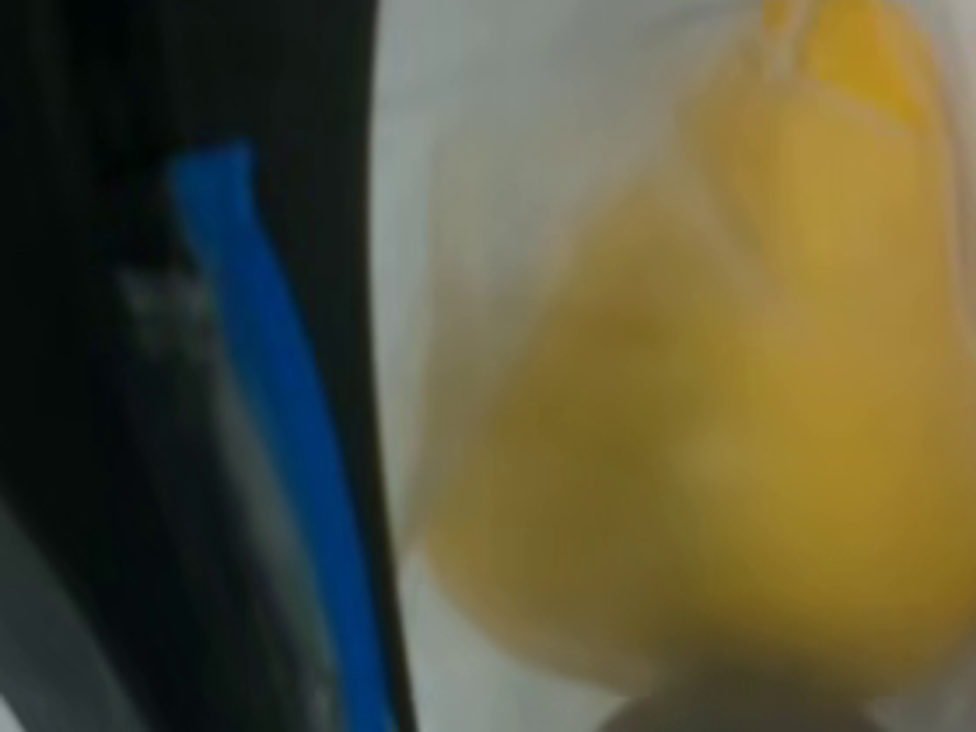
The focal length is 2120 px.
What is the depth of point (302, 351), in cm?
12.3
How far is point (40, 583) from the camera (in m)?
0.129
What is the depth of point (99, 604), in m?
0.128
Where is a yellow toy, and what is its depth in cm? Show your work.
Position in the image: (739, 457)
Endpoints: (640, 684), (946, 125)
Size in the image = sqrt((946 - 640)**2 + (684 - 125)**2) = 637 px
Actual size ~ 7.2 cm
Distance = focal length * actual size / size in the image = 2120 * 7.2 / 637 = 24.0 cm
